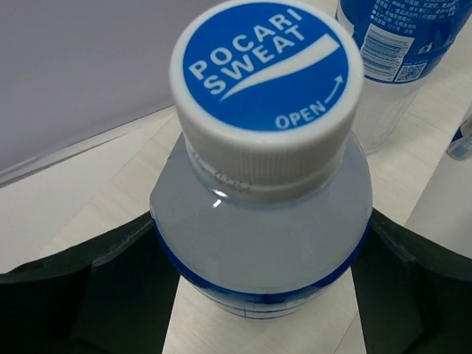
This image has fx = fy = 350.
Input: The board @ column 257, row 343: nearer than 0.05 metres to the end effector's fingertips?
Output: no
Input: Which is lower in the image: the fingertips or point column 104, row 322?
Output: point column 104, row 322
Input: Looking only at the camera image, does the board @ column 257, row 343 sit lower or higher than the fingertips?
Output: lower
